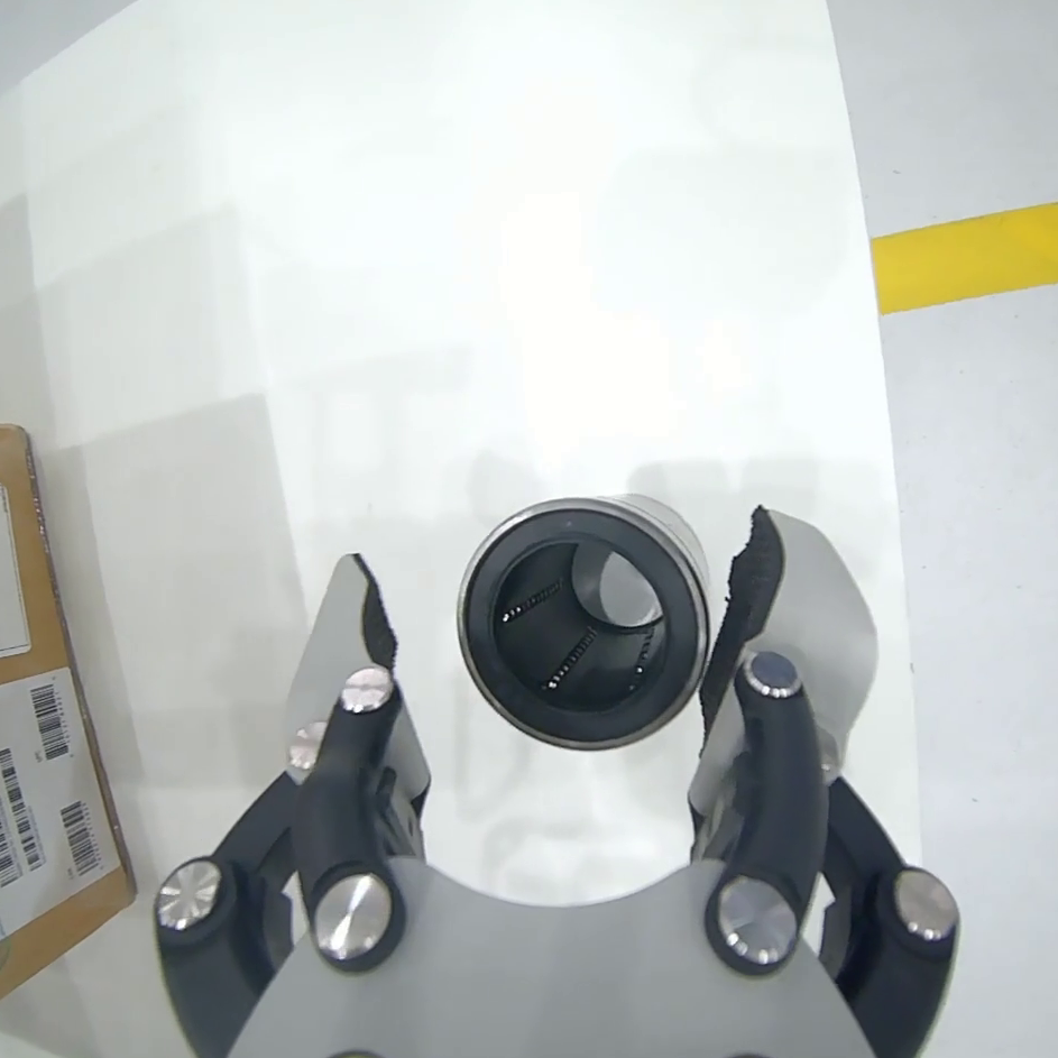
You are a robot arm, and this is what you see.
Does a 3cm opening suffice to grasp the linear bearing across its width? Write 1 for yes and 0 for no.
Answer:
0
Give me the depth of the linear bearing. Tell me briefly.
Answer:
Approximately 15.4cm.
